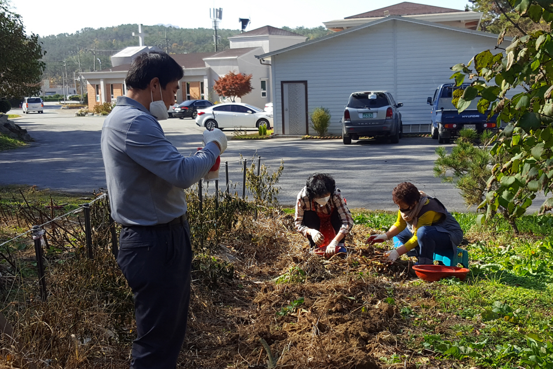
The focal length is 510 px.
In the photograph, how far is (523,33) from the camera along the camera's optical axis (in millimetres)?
2979

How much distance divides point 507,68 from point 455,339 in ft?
6.21

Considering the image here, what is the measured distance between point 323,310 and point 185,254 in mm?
1552

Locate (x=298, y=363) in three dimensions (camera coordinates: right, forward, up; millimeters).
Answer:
(135, 3131, -1103)

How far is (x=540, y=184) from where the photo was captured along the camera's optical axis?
2637 mm

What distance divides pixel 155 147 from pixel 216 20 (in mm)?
81846

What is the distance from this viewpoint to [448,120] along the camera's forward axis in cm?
1694

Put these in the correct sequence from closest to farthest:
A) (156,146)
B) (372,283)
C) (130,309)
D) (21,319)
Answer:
(156,146)
(21,319)
(130,309)
(372,283)

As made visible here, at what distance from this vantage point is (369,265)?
4938 millimetres

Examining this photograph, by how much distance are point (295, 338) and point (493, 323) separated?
1.48 meters

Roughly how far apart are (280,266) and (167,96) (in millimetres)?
2977

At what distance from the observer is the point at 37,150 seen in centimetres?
1862

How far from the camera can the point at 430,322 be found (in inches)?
149

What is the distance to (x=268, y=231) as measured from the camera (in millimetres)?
5980

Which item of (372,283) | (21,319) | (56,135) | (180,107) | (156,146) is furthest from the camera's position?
(180,107)

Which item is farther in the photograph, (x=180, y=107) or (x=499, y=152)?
(x=180, y=107)

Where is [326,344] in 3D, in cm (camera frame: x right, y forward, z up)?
(32, 328, -103)

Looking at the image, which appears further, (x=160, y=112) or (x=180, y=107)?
(x=180, y=107)

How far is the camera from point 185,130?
27141 mm

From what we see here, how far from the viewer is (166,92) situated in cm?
254

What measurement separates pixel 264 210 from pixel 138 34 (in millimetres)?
64800

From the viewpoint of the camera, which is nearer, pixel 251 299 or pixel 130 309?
pixel 130 309

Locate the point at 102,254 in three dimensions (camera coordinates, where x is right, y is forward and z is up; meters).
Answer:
(-1.22, 3.56, -0.49)
